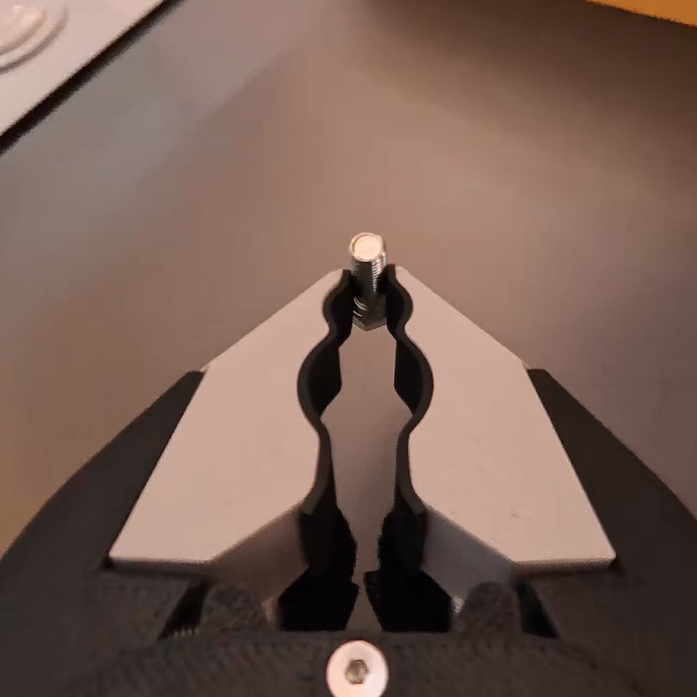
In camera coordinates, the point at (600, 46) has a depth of 24.0 centimeters.
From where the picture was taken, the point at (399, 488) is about 8.0 centimeters away.
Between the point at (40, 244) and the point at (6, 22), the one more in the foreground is the point at (40, 244).
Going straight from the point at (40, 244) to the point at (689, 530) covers 30.3 centimeters.
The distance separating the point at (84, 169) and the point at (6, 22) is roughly 15.8 centimeters.
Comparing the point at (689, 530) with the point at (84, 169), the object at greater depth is the point at (84, 169).
